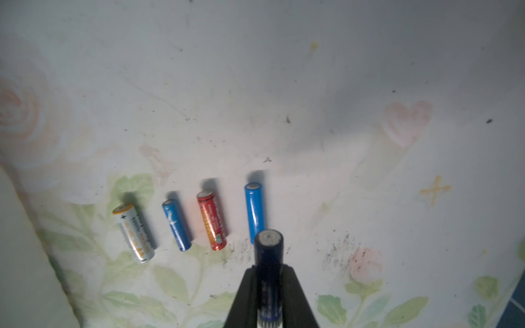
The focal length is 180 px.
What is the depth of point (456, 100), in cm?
13.5
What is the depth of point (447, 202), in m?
0.16
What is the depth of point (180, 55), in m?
0.12
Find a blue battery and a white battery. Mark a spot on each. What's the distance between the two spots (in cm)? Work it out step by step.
Blue battery: at (170, 206), depth ~ 14.7 cm
White battery: at (124, 213), depth ~ 14.5 cm
Gap in the image plane ~ 3.5 cm
Depth gap = 14.7 - 14.5 = 0.2 cm
Total distance = sqrt(gap in the image plane**2 + depth gap**2) = sqrt(3.5**2 + 0.2**2) = 3.5 cm
